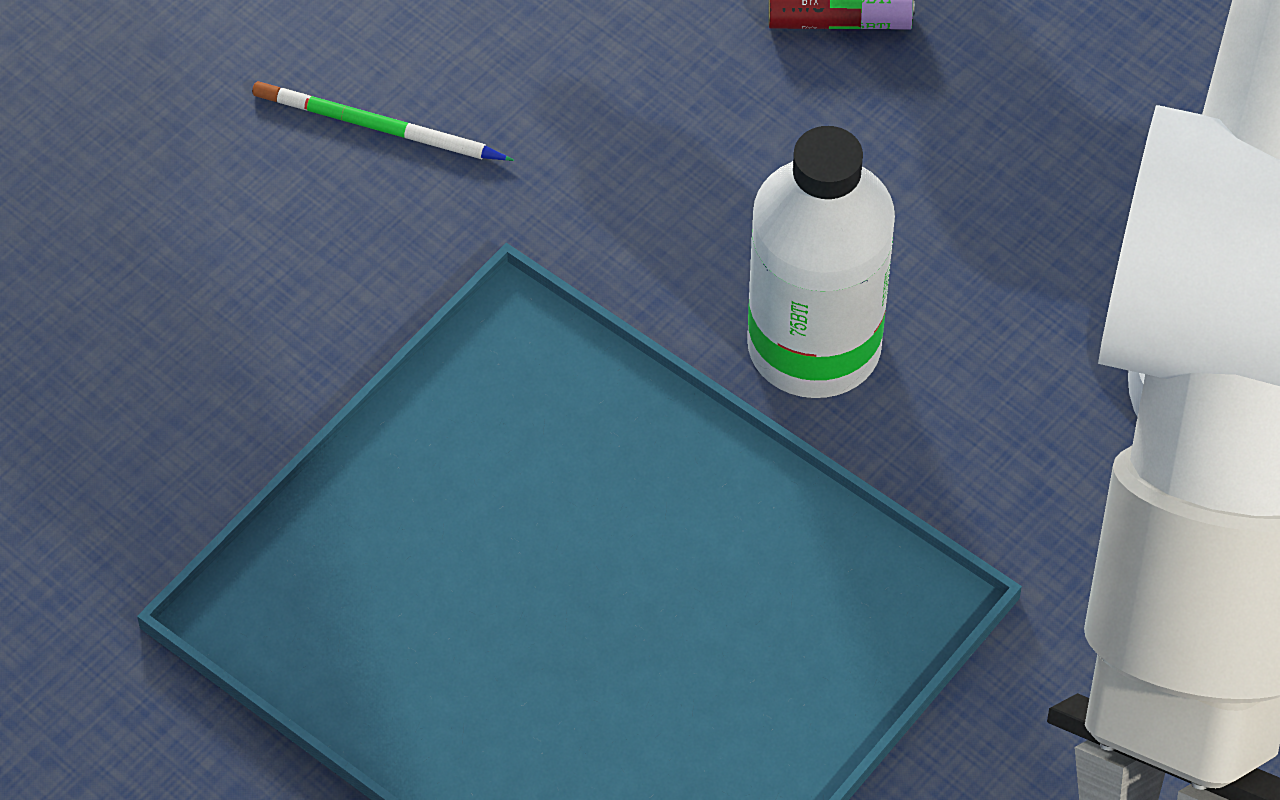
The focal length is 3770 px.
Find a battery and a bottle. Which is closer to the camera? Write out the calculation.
Battery: pixel (841, 14), depth: about 184.0 cm
Bottle: pixel (820, 268), depth: about 165.3 cm
Depths: 165.3 < 184.0
Closer: bottle
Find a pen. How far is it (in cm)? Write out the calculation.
Location: (376, 122)
Opposite edges: (253, 87), (513, 160)
Span in the image = sqrt((513 - 253)^2 + (160 - 87)^2) = 270 px
Real span: about 13.3 cm
Depth = focal length * real span / span in the image = 3770 * 13.3 / 270 = 185.7 cm
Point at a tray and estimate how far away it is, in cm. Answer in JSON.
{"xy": [574, 578], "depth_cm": 168.7}
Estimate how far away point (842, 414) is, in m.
1.737
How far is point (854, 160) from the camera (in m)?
1.630
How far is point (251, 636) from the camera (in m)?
1.672
